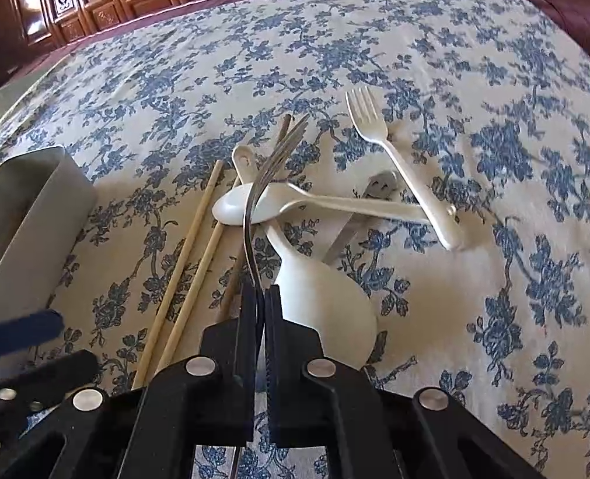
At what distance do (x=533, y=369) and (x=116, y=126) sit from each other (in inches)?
17.04

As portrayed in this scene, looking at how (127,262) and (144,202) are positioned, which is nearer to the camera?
(127,262)

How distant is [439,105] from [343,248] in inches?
6.35

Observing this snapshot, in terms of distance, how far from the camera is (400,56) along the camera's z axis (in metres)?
0.329

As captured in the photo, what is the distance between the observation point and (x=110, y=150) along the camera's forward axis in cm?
32.8

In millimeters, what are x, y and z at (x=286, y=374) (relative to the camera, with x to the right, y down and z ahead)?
(-2, 33, 82)

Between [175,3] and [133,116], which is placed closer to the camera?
[133,116]

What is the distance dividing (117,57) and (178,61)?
0.630 feet

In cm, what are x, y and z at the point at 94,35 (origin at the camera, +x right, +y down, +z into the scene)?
(-85.1, -87.1, 118.2)

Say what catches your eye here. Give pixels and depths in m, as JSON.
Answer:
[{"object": "white plastic fork", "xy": [402, 165], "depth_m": 0.231}]

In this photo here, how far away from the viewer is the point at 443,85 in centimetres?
28.7

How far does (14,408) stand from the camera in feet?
0.312

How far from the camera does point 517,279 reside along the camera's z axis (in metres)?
0.174

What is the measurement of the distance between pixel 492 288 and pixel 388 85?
209 mm

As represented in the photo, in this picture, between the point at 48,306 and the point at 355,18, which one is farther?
the point at 355,18

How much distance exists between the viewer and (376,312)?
0.597 ft

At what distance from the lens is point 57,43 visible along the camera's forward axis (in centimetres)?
126.9

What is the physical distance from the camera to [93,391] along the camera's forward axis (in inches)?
2.60
